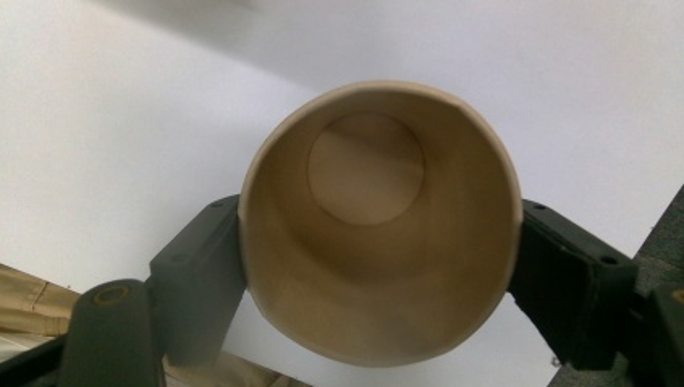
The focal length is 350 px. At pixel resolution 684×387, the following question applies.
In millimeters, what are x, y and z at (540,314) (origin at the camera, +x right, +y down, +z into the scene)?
(47, 29, 83)

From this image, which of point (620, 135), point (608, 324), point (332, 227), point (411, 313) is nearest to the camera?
point (608, 324)

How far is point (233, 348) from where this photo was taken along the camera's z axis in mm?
295

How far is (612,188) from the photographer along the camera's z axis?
274mm

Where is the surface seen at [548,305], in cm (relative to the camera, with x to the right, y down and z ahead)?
(4.7, 2.6, 8.0)

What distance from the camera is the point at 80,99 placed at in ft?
0.82

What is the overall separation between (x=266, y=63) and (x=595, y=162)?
0.26 meters

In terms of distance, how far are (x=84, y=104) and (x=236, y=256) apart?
0.24m

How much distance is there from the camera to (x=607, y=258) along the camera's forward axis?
69 mm

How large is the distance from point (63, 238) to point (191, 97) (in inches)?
5.99

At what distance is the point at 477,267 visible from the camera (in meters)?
0.10

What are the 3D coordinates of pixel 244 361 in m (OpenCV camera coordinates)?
(-0.114, 0.198, 0.410)

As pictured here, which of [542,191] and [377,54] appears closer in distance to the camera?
[377,54]

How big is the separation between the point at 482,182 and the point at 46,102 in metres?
0.30

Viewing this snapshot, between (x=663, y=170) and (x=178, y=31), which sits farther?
(x=663, y=170)

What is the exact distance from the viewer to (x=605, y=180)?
273 mm

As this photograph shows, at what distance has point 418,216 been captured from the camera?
0.17 m

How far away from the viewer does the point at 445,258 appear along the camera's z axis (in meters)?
0.13

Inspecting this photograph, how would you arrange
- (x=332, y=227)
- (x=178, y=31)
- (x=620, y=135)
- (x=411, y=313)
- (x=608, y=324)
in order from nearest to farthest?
(x=608, y=324)
(x=411, y=313)
(x=332, y=227)
(x=178, y=31)
(x=620, y=135)

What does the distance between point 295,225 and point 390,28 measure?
0.17 metres

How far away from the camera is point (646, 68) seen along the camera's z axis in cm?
25.6

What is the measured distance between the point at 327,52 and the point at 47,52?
194 mm

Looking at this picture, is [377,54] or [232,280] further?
[377,54]
